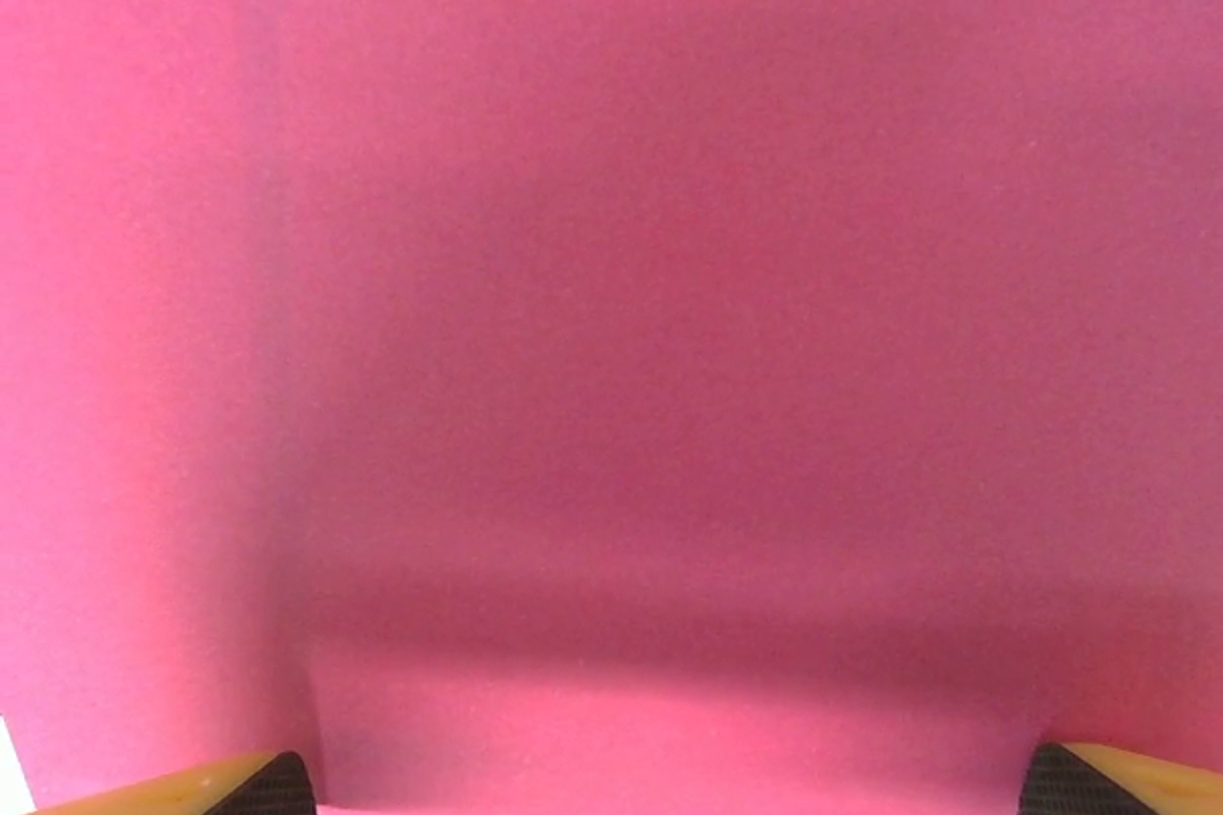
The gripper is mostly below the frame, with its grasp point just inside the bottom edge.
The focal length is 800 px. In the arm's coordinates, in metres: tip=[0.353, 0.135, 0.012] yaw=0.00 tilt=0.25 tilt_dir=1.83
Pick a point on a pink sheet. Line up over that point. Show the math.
Pink sheet: at (656, 430)
Where the gripper would land: (667, 778)
Error right in the picture ≈ 0.000 m
Error up in the picture ≈ 0.042 m
Picture right, in the arm's axes = (cos(yaw), sin(yaw)) = (cos(0.00), sin(0.00)) = (1.000, 0.000)
Picture up, in the arm's axes = (-sin(yaw), cos(yaw)) = (0.000, 1.000)
Move = error right × picture right + error up × picture up = 0.000 × (1.000, 0.000) + 0.042 × (0.000, 1.000) = (0.000, 0.042) m
Goal = tip + move = (0.353, 0.135) + (0.000, 0.042) = (0.353, 0.177) m
Distance to move = √(0.000² + 0.042²) = 0.042 m
Lined up before the move (within 0.02 m)? 0.042 ≥ 0.02, so no
